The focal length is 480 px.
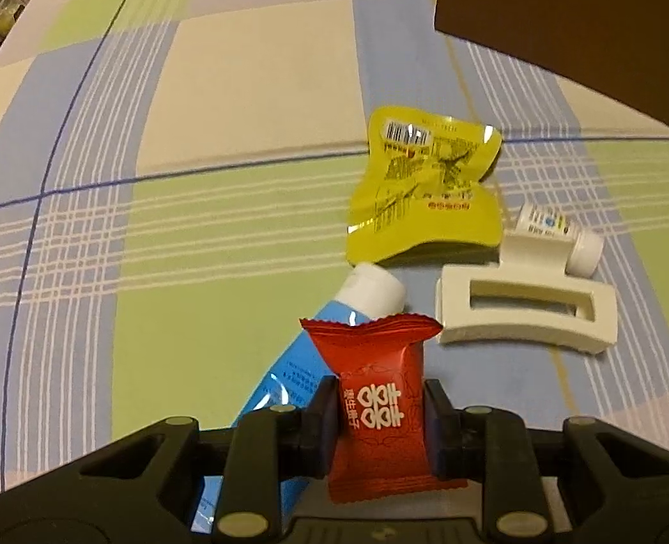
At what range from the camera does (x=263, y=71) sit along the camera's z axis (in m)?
0.31

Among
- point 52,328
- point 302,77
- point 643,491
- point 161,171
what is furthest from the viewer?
point 302,77

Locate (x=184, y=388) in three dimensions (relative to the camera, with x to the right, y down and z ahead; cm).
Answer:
(-7.2, 5.5, 21.5)

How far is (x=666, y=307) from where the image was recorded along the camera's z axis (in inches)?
8.67

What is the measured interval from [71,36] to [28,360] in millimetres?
304

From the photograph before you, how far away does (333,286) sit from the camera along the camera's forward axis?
0.778ft

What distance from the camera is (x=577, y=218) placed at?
0.25 metres

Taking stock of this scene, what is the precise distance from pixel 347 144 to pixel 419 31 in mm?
133

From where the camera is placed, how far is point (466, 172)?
0.26 m

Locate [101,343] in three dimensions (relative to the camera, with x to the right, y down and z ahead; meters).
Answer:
(-0.122, 0.037, 0.226)

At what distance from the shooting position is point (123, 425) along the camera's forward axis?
0.21 m

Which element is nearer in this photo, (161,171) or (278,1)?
(161,171)

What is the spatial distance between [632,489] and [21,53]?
0.52 metres

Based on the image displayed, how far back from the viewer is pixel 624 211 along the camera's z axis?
0.827ft

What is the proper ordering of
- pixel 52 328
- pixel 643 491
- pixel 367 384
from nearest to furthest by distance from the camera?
pixel 643 491 < pixel 367 384 < pixel 52 328

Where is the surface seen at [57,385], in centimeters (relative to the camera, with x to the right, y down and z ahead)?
(-14.6, 5.8, 21.5)

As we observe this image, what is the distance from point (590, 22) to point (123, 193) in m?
0.32

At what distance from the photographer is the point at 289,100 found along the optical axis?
29.8 cm

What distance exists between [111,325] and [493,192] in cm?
22.4

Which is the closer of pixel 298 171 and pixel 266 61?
pixel 298 171

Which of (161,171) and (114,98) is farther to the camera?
(114,98)

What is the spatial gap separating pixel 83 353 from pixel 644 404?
289 mm

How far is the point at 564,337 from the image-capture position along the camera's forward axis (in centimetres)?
20.0
